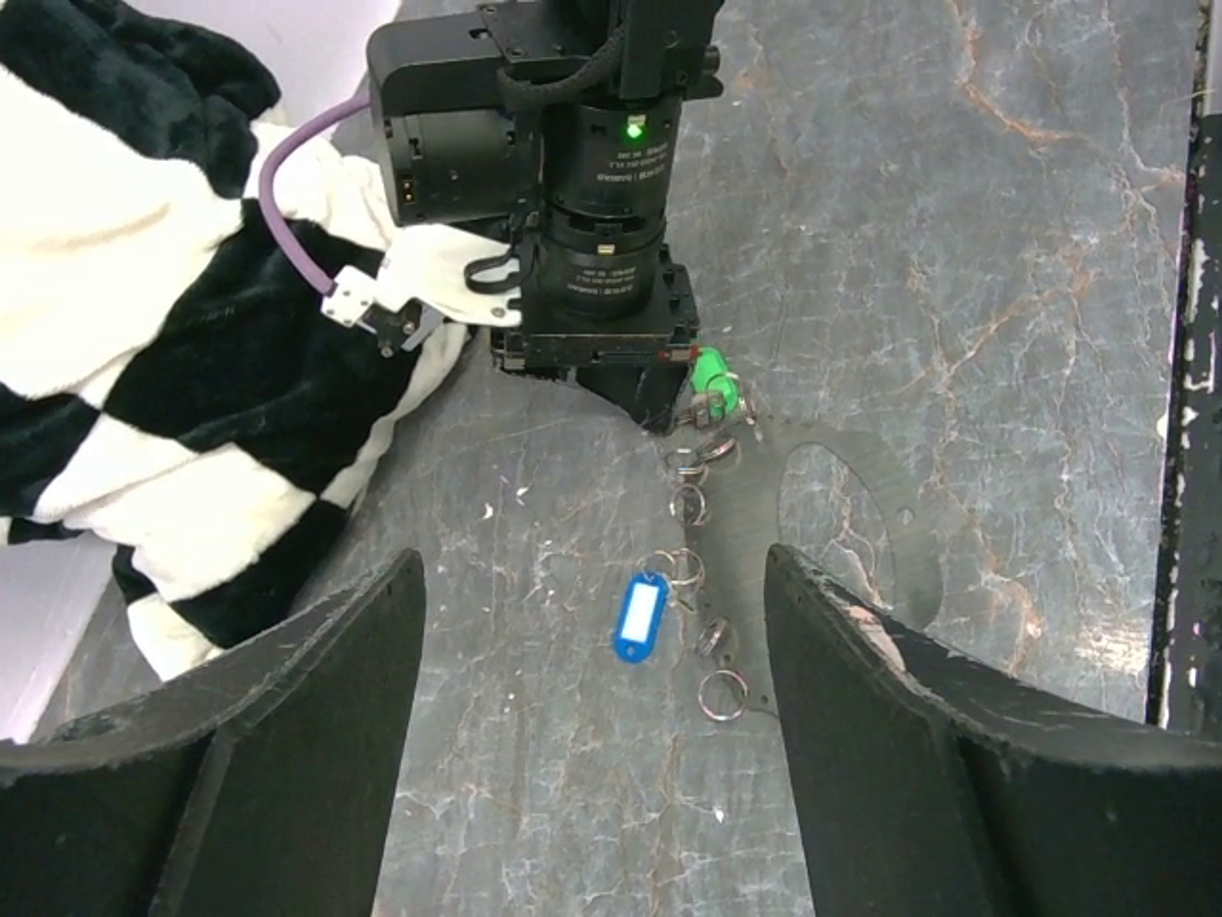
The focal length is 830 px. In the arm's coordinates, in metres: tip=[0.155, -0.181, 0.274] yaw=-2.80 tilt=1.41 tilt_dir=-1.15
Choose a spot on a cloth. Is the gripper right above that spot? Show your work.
Cloth: at (67, 367)
Spot straight below the gripper: (879, 767)
Gap right in the picture ≈ -0.344 m
Gap up in the picture ≈ 0.199 m
Picture right, in the arm's axes = (cos(yaw), sin(yaw)) = (cos(-2.80), sin(-2.80)) = (-0.942, -0.335)
Picture up, in the arm's axes = (-sin(yaw), cos(yaw)) = (0.335, -0.942)
Move = gap right × picture right + gap up × picture up = -0.344 × (-0.942, -0.335) + 0.199 × (0.335, -0.942) = (0.391, -0.072) m
New position = tip + move = (0.155, -0.181) + (0.391, -0.072) = (0.546, -0.253) m
Length of the move = √(0.391² + (-0.072)²) = 0.398 m
Lined up (within 0.02 m)? 0.398 ≥ 0.02, so no
